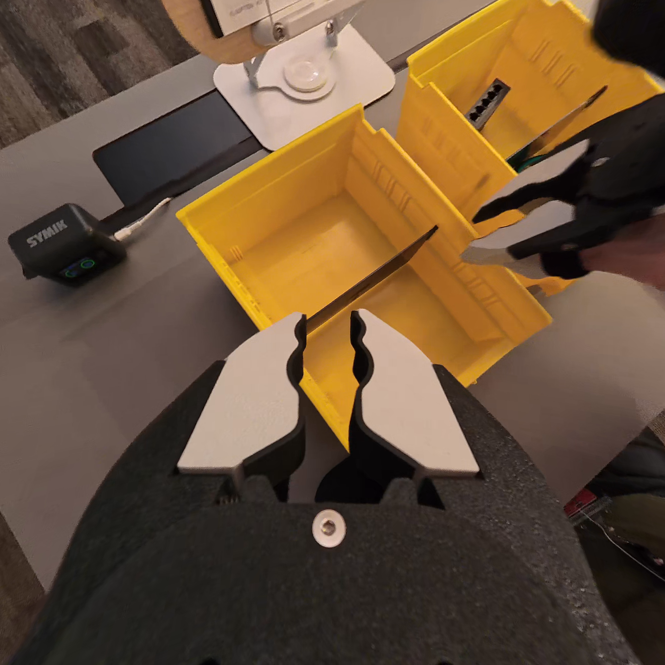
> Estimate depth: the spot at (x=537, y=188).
21.9 cm
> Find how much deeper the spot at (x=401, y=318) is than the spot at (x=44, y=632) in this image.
30.7 cm
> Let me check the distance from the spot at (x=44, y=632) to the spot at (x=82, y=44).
209.3 cm
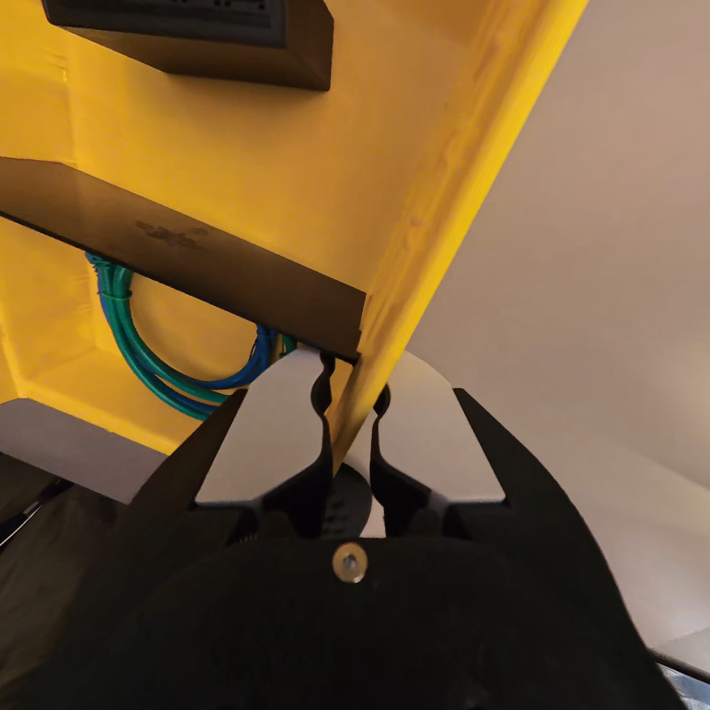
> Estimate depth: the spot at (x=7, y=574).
32.8 cm
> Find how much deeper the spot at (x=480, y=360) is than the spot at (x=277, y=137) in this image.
4.0 cm
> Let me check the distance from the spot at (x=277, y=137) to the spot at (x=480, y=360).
16.3 cm
